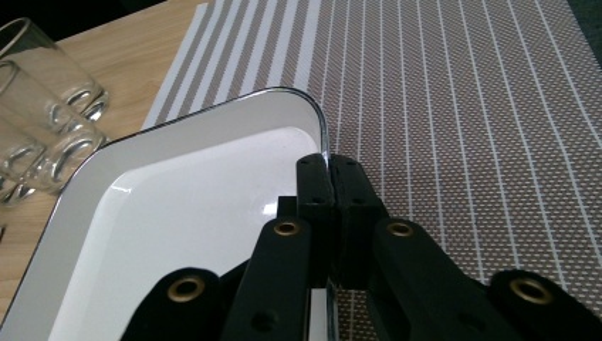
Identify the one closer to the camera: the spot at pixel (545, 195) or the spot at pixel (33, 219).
the spot at pixel (545, 195)
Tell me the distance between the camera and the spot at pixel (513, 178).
5.3 in
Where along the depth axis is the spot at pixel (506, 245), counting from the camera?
4.9 in
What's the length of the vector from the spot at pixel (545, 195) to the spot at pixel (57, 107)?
11.7 in
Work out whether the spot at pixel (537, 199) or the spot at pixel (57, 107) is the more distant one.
the spot at pixel (57, 107)
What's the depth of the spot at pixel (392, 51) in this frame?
7.9 in
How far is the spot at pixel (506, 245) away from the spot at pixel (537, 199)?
0.9 in
